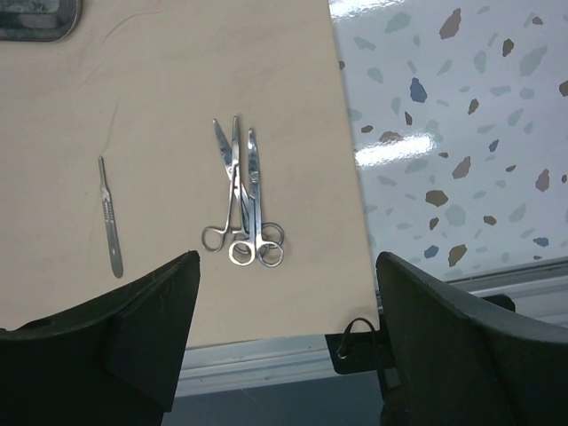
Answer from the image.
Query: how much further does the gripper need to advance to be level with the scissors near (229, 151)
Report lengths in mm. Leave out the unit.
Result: 173
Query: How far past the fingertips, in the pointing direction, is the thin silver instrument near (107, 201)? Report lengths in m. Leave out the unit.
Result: 0.156
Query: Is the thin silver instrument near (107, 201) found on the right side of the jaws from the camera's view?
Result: No.
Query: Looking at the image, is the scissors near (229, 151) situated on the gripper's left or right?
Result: left
